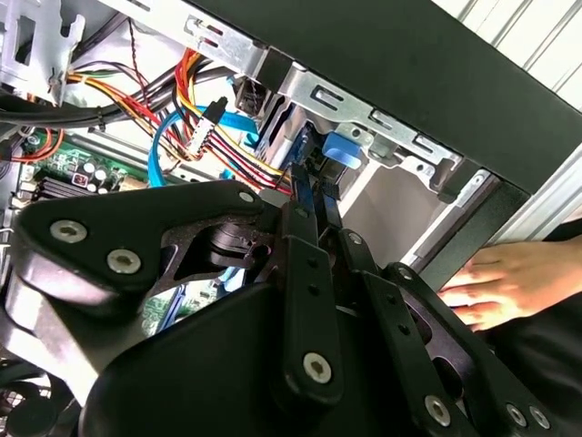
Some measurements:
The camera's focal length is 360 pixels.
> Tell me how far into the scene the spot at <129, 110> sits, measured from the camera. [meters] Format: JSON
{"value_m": 0.213}
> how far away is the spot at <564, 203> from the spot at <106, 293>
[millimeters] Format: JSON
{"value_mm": 468}
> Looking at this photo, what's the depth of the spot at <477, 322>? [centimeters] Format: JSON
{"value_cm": 40.9}
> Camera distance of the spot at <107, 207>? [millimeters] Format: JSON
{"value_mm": 78}
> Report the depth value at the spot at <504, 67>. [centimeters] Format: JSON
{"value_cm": 12.7}
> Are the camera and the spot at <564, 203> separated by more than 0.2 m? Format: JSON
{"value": true}
